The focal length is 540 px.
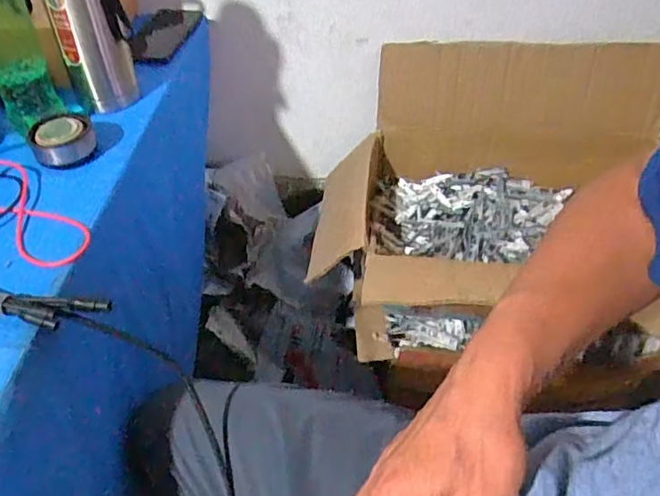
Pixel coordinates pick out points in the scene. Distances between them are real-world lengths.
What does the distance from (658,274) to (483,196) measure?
64.3cm

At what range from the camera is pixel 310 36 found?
914mm

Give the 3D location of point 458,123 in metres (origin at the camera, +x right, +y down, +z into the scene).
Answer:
(0.222, -0.216, 0.952)

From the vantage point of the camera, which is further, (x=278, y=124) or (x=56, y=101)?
(x=278, y=124)

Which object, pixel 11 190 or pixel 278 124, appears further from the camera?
pixel 278 124

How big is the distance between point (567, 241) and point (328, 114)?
73.3cm

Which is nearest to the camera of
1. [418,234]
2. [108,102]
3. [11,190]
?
[11,190]

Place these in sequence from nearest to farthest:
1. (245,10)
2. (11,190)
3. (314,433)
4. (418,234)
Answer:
(314,433), (11,190), (245,10), (418,234)

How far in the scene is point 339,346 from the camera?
1088mm

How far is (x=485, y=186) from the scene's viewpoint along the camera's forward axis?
1.002 meters

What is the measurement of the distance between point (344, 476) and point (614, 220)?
0.295 metres

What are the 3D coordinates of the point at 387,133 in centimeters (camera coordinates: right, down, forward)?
(10.2, -20.5, 97.8)

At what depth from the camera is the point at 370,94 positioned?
1015 millimetres

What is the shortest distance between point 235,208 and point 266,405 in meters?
0.555

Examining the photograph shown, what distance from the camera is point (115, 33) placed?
2.040 ft

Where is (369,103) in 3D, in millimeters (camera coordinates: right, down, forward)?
(75, -273, 1029)

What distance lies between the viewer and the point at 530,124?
0.944 m

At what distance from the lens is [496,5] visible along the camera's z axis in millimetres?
1011

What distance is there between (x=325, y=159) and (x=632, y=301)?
2.579 feet

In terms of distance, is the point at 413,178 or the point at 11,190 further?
the point at 413,178

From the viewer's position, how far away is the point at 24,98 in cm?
57.4

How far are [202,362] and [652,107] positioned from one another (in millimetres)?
875

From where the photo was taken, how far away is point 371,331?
36.07 inches
